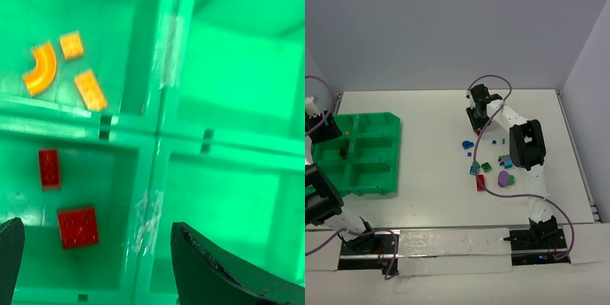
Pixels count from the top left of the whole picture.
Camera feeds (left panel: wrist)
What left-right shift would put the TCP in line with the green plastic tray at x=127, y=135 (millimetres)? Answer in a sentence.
With respect to the gripper tips, the lateral displacement of the green plastic tray at x=127, y=135 is 16 millimetres to the right.
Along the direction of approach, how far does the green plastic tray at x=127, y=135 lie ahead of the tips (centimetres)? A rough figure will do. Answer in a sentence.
The remaining forward travel before the fingers are even with the green plastic tray at x=127, y=135 is 8 centimetres.
